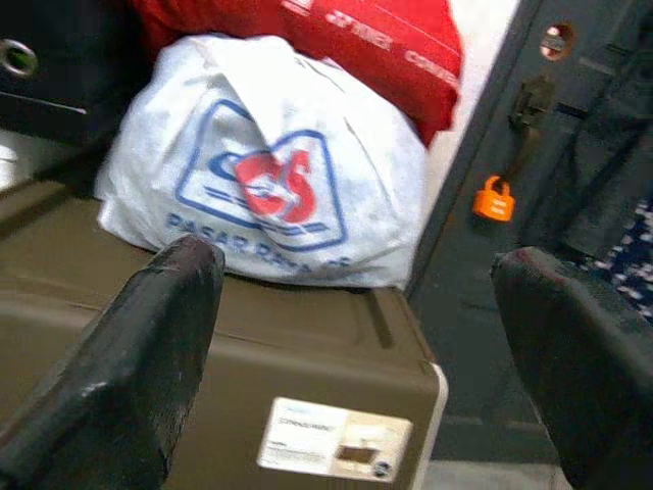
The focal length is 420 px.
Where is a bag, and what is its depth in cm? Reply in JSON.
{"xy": [252, 147], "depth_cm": 34.8}
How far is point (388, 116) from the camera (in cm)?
42.7
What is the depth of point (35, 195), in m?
0.37
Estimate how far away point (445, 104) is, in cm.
44.2
